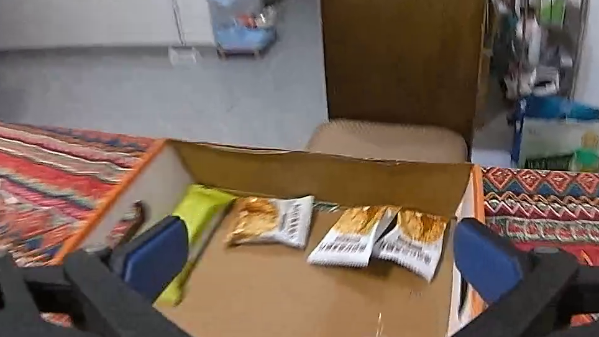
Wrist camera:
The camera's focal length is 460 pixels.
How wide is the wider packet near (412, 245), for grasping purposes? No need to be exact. 50 mm.
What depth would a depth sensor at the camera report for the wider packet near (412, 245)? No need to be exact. 388 mm.
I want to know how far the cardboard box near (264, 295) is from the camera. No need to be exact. 372 mm.
